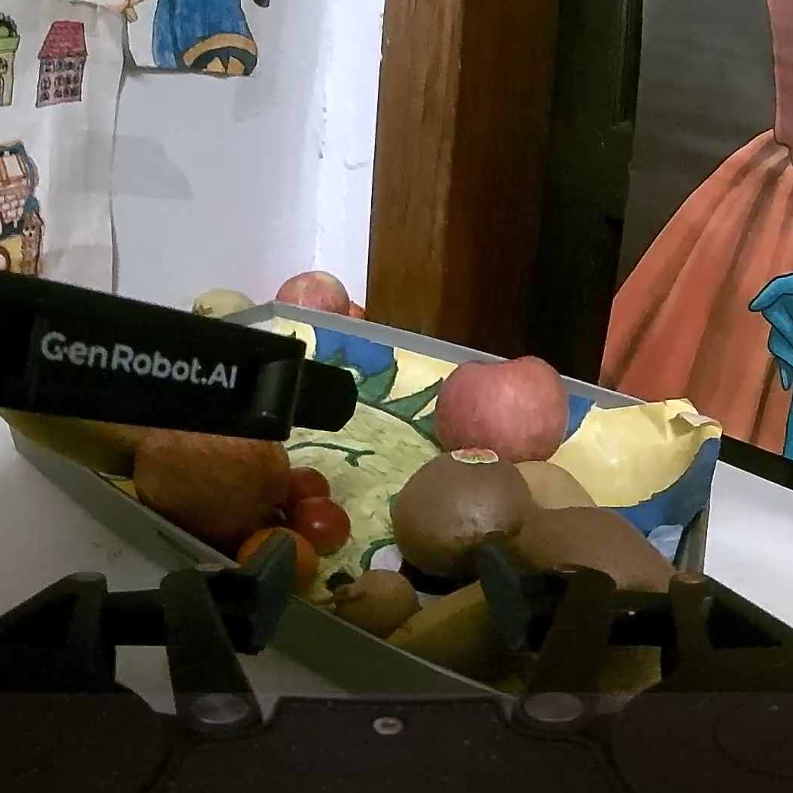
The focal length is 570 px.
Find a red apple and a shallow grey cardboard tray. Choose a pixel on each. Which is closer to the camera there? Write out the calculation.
Red apple: pixel (505, 407), depth ≈ 27.4 cm
Shallow grey cardboard tray: pixel (363, 664), depth ≈ 16.3 cm
Compare the depths: 16.3 < 27.4
Answer: shallow grey cardboard tray
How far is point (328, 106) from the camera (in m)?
0.491
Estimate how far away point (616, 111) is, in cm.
52.8
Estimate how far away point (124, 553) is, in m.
0.228
